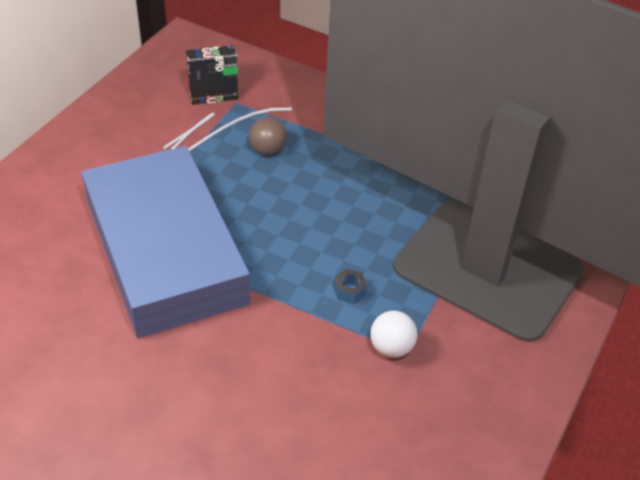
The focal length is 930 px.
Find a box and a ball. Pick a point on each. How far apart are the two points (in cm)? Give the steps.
Box: pixel (212, 74), depth ≈ 143.8 cm
Ball: pixel (267, 136), depth ≈ 135.5 cm
Difference across the image ≈ 13.8 cm
Depth difference = 143.8 - 135.5 = 8.3 cm
Total distance = √(difference across the image² + depth difference²) = √(13.8² + 8.3²) = 16.1 cm
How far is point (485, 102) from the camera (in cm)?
108.2
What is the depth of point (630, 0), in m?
3.464
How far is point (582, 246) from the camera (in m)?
1.129
